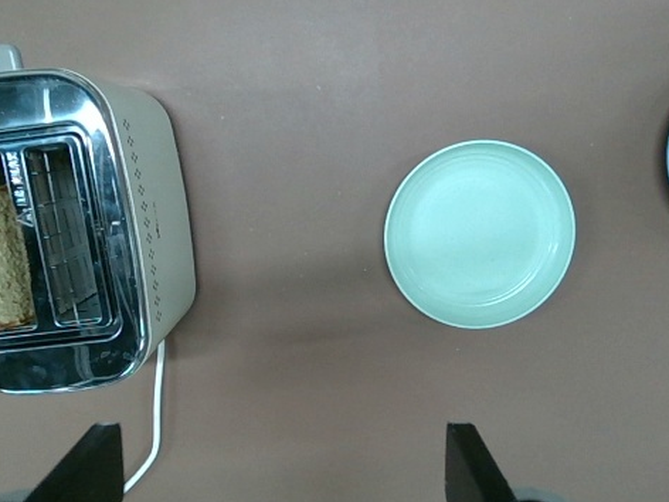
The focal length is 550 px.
Point x=152, y=34 is at a depth of 55.3 centimetres.
In this image, the depth of point x=135, y=307 is roughly 42.4 centimetres.
The 3D distance between point x=135, y=307 and point x=580, y=99 comes to 48.1 centimetres.
Measured from the camera, point x=211, y=445 is 63.8 centimetres away.
The camera sees point x=472, y=121 at a depth of 57.4 centimetres.
Point x=580, y=99 sits 57.2 centimetres from the camera.
